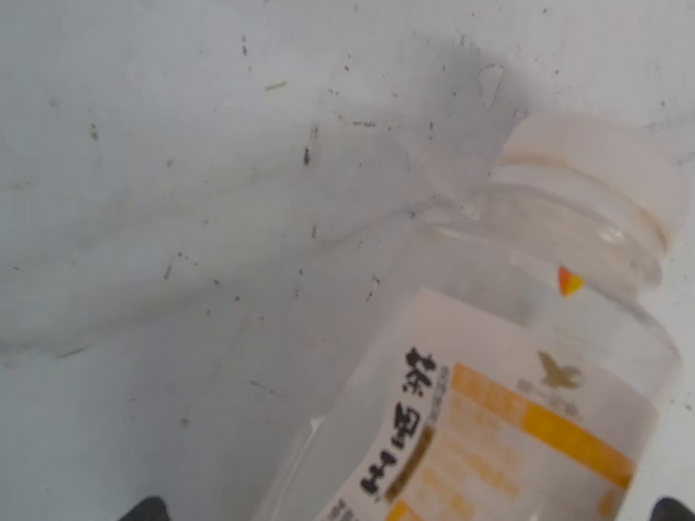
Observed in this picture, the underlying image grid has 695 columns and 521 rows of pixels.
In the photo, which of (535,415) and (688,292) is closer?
(535,415)

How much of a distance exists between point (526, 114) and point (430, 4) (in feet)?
0.123

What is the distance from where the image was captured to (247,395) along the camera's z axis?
120 mm

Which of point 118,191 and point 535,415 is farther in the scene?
point 118,191

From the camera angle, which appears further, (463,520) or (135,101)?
(135,101)

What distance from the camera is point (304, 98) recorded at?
0.123 m

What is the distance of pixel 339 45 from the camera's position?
0.124m

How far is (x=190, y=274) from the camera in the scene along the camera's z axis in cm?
11.9

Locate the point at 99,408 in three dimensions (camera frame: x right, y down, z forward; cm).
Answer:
(-5.4, 3.1, 11.7)

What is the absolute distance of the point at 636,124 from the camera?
0.425 feet

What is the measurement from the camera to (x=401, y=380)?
7.1 cm

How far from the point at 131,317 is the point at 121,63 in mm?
55

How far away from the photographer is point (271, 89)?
122mm

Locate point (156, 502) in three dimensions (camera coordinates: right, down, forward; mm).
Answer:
(-35, 43, 98)

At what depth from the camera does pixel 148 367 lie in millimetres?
118

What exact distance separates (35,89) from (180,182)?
0.117 feet

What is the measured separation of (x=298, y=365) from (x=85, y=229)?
56 mm

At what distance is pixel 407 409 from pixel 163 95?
9.2 cm

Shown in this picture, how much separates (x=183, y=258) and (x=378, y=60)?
0.067m

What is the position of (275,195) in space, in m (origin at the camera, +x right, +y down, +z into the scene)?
(-0.017, -0.015, 0.121)

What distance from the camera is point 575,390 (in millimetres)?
65
